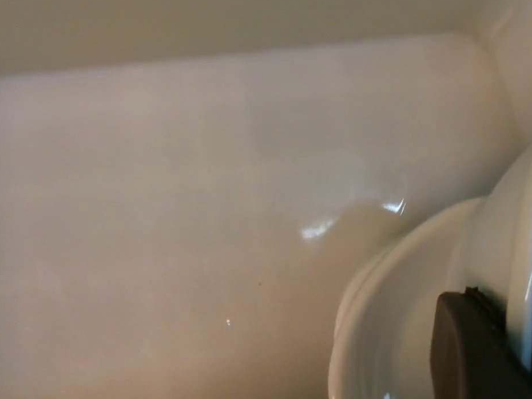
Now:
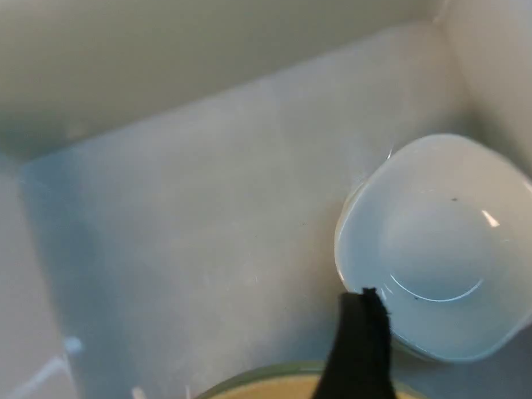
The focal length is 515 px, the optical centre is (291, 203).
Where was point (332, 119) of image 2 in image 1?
[326, 137]
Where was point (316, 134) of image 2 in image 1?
[299, 155]
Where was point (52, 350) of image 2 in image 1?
out of view
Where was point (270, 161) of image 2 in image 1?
[221, 183]
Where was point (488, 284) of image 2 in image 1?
out of view
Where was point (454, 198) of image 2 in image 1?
hidden
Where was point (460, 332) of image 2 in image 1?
out of view
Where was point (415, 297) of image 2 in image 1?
out of view
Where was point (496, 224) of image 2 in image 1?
out of view
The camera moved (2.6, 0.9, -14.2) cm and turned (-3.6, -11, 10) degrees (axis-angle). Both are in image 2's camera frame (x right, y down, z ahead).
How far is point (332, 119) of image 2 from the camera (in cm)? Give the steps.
Match in image 1: (326, 137)
Lens distortion: small
With the camera's turn undone = (326, 137) rotated by (3.6, 11, -10) degrees = (413, 87)
Parallax in x = 413 - 332 = 81 px
Pixels from centre = 413 - 291 = 122 px
Depth = (focal length · move right - pixels from centre · move ahead) / parallax = (515 · 2.6 - 122 · (-14.2)) / 81 = (1339 - (-1732.4)) / 81 = 3071.4 / 81 = 37.9 cm
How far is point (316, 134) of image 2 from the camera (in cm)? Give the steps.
Match in image 1: (299, 155)
Lens distortion: small
With the camera's turn undone = (299, 155) rotated by (3.6, 11, -10) degrees = (388, 111)
Parallax in x = 388 - 316 = 72 px
Pixels from centre = 388 - 291 = 97 px
Depth = (focal length · move right - pixels from centre · move ahead) / parallax = (515 · 2.6 - 97 · (-14.2)) / 72 = (1339 - (-1377.4)) / 72 = 2716.4 / 72 = 37.7 cm
